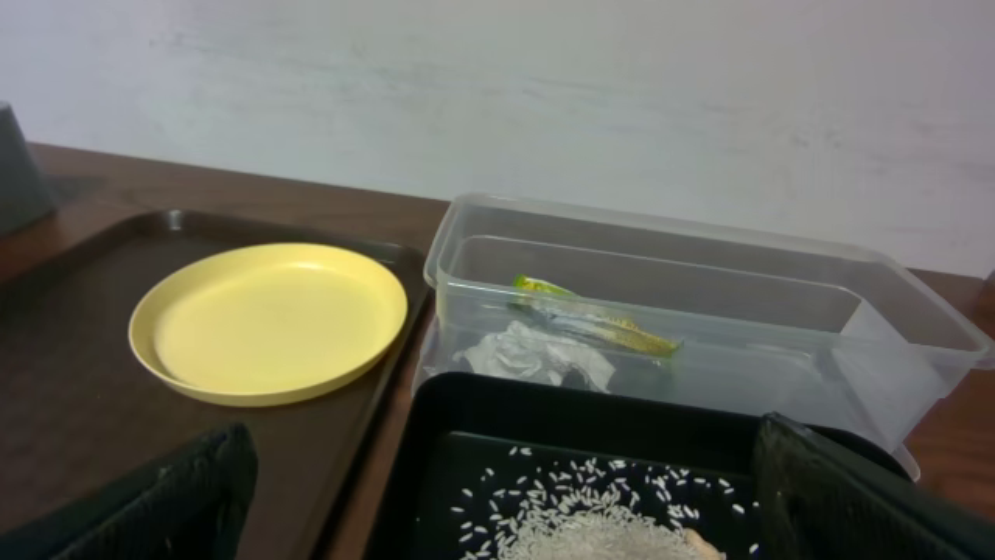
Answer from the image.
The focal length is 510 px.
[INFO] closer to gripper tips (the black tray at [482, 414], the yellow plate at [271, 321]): the black tray
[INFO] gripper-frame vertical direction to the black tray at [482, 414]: down
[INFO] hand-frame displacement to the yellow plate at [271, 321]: left by 16.8 cm, then down by 11.5 cm, then forward by 25.7 cm
